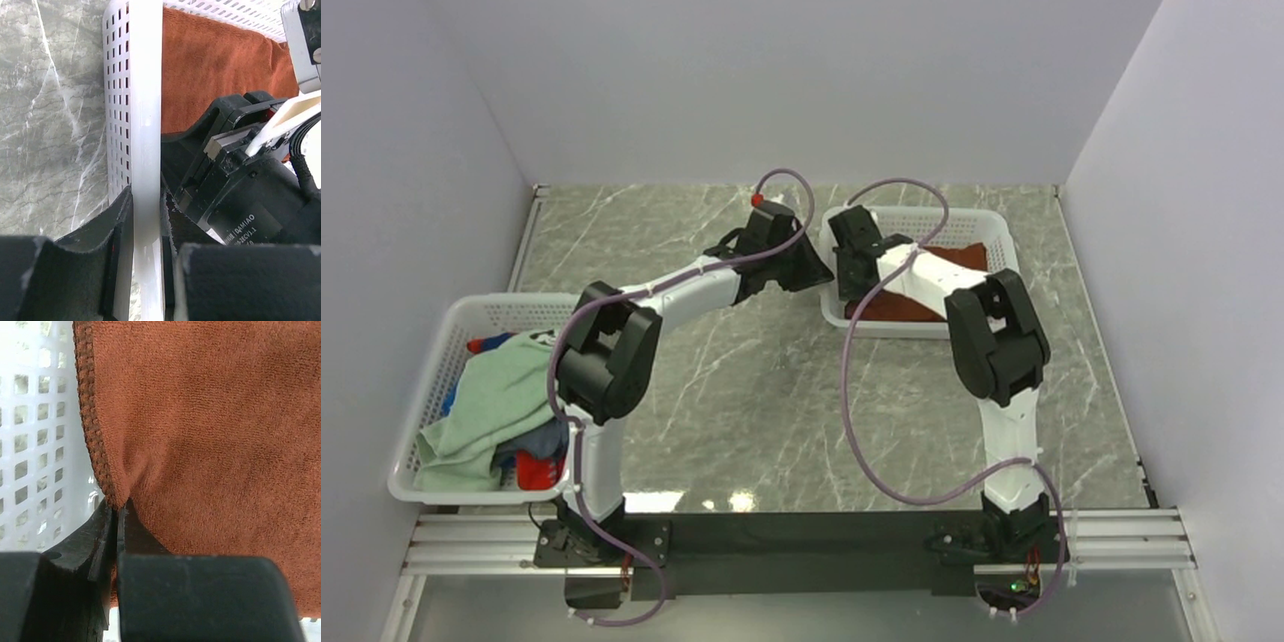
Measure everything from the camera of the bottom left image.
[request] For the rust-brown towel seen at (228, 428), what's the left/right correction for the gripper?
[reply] Right by 5.1 centimeters
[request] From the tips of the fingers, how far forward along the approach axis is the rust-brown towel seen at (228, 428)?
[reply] 1.4 centimeters
